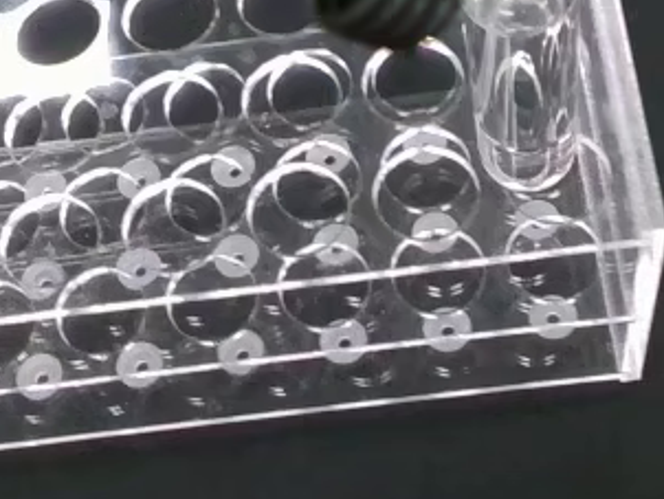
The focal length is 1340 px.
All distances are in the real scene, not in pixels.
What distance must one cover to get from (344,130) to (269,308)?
0.145 ft

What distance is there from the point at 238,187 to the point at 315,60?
0.118 feet

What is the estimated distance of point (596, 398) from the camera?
0.301 meters

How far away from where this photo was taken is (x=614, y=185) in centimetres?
25.3

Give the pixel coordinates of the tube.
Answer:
(519, 102)

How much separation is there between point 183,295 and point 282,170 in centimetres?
3.6

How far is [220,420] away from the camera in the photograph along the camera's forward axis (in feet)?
1.013

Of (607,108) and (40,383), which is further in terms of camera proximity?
(40,383)

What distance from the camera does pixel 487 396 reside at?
0.304m

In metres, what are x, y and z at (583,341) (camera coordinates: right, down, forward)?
(0.057, 0.021, 0.305)

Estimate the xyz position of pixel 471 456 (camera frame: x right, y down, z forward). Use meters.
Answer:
(0.031, 0.046, 0.299)

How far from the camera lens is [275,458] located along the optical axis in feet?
0.999

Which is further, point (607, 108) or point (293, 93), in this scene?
point (293, 93)

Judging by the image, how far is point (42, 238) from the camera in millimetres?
309

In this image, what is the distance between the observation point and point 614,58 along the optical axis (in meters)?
0.257

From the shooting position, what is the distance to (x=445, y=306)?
11.95 inches

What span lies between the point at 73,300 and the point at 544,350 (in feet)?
0.350
